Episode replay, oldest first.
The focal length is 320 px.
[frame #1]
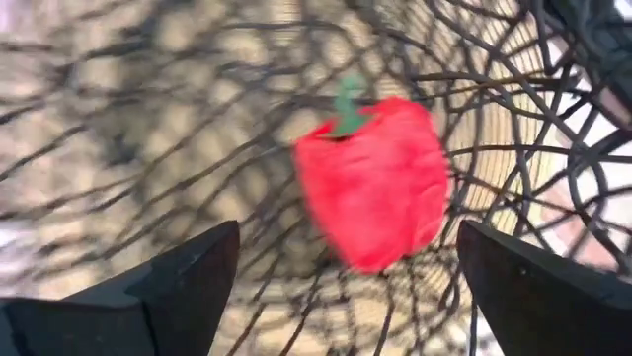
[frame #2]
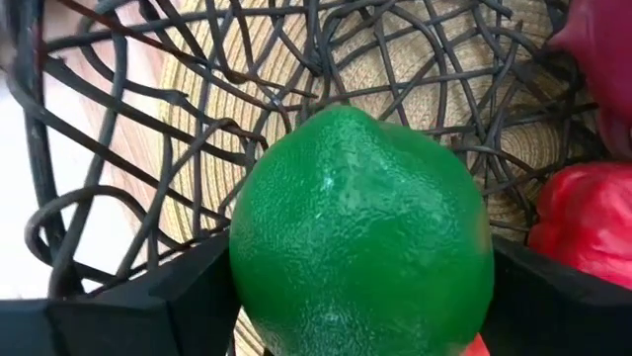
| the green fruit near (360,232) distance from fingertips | 4.3 cm |
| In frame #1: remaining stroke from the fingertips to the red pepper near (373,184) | 5.0 cm |
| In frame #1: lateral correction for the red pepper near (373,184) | right |
